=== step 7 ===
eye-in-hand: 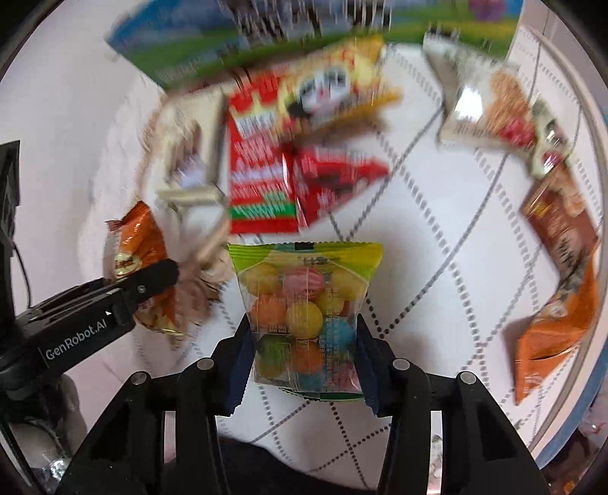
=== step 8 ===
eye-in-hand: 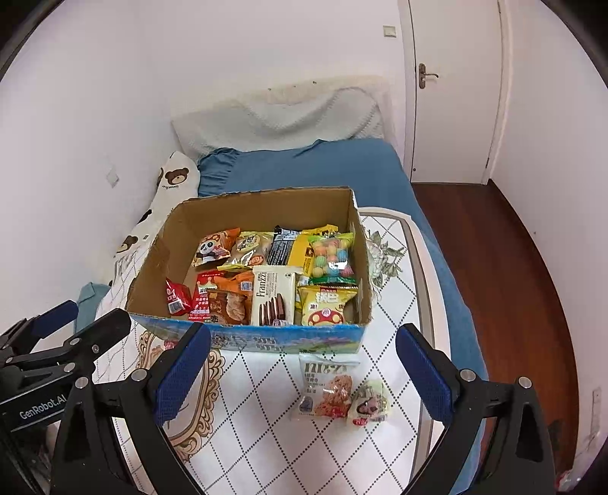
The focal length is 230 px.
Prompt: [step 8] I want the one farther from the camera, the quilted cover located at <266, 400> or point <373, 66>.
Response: Probably point <373, 66>.

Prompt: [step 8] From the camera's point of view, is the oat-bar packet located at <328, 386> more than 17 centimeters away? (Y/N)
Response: Y

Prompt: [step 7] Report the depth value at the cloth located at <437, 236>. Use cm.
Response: The depth is 11.5 centimeters.

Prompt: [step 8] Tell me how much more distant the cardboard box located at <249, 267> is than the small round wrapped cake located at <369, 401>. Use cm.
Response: The cardboard box located at <249, 267> is 11.6 centimeters farther back.

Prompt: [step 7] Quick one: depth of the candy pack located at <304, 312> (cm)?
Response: 9.7 centimeters.

